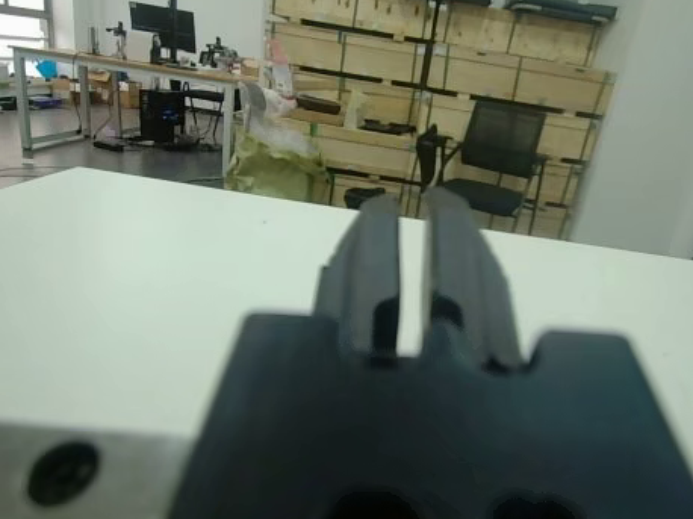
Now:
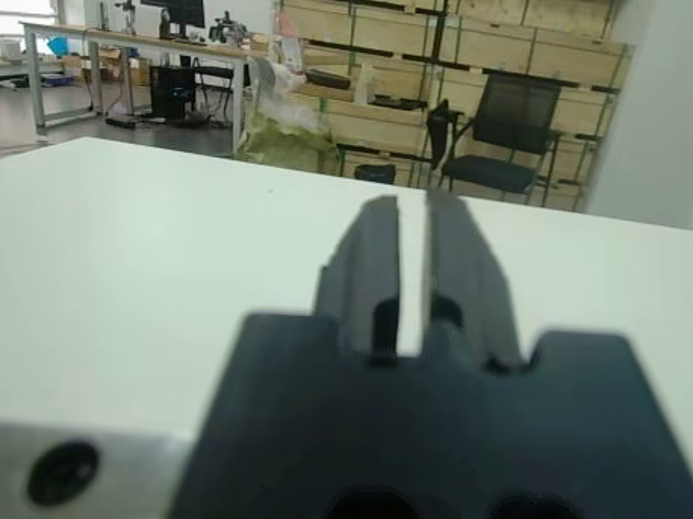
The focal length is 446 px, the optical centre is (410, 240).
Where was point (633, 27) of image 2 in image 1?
[614, 56]
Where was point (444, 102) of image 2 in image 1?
[432, 127]
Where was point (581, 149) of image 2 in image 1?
[567, 172]
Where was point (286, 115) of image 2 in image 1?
[277, 139]
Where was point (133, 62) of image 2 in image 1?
[123, 86]
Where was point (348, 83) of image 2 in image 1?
[338, 108]
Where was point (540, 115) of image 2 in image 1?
[527, 140]
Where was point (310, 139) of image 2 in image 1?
[301, 163]
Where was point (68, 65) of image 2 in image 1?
[57, 88]
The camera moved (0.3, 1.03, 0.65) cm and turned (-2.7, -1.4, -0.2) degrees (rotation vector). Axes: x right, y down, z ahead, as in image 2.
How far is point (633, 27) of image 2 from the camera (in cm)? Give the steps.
In image 1: (614, 56)
Lens distortion: small
Corrected for the turn = (614, 56) rotated by (2.7, 1.4, 0.2) degrees = (633, 29)
Shift in y = 29 - 27 = 2 px, too small to triangulate
Estimated depth ≈ 238.7 cm
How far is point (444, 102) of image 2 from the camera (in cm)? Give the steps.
In image 1: (432, 127)
Lens distortion: small
Corrected for the turn = (432, 127) rotated by (2.7, 1.4, 0.2) degrees = (444, 104)
Shift in y = 104 - 102 = 2 px, too small to triangulate
Estimated depth ≈ 264.6 cm
